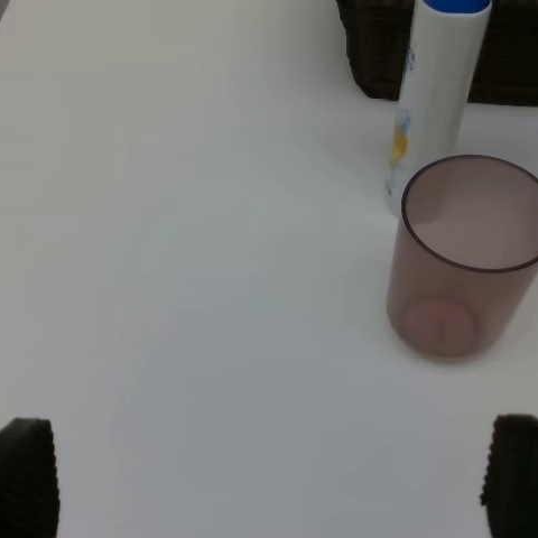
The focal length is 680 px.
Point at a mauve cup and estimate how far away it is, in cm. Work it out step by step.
Location: (479, 226)
Edges: (405, 341), (510, 164)
Apparent span = sqrt((510 - 405)**2 + (341 - 164)**2) = 206 px
True span ~ 10.8 cm
Distance from the camera = focal length * true span / apparent span = 680 * 10.8 / 206 = 35.7 cm
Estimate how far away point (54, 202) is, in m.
0.467
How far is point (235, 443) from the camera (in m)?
0.359
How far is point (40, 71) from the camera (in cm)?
55.0
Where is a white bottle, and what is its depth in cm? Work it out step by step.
Location: (448, 27)
Edges: (399, 100), (462, 110)
Apparent span = sqrt((462 - 399)**2 + (110 - 100)**2) = 64 px
True span ~ 3.6 cm
Distance from the camera = focal length * true span / apparent span = 680 * 3.6 / 64 = 38.2 cm
